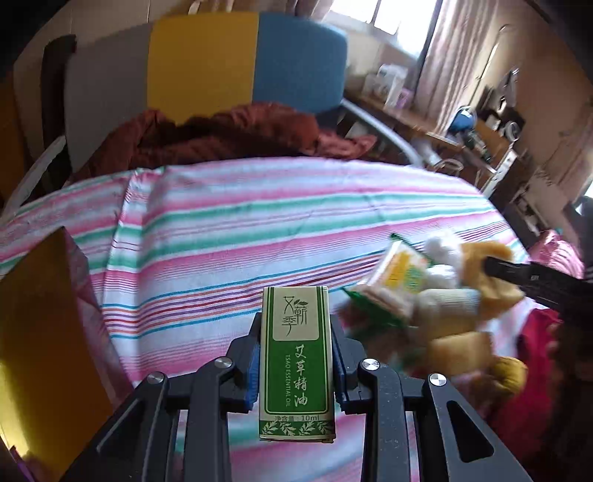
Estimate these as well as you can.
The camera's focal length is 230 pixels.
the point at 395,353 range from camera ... 18 cm
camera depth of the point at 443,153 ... 104 cm
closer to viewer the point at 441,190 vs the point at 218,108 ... the point at 441,190
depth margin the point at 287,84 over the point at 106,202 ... 47 cm
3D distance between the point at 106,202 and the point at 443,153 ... 143 cm
